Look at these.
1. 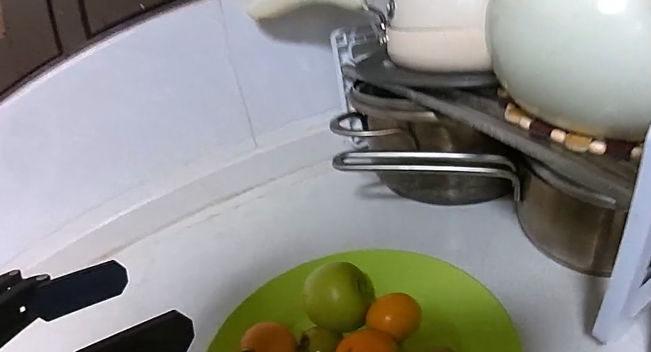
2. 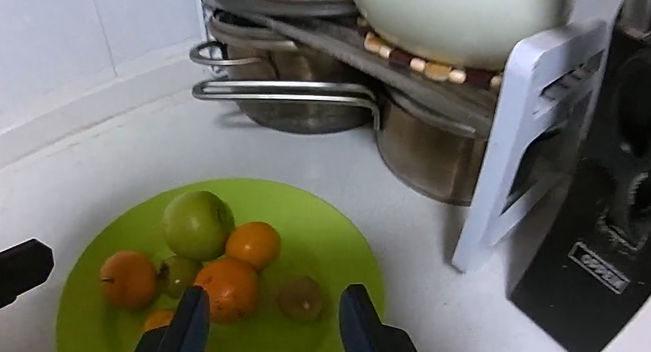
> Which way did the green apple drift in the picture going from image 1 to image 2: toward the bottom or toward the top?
Toward the top
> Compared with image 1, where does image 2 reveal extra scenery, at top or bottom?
Bottom
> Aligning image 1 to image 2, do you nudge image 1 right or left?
Left
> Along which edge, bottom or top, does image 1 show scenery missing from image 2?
Top
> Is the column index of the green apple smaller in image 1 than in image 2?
No
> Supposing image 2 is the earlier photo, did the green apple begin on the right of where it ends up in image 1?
No
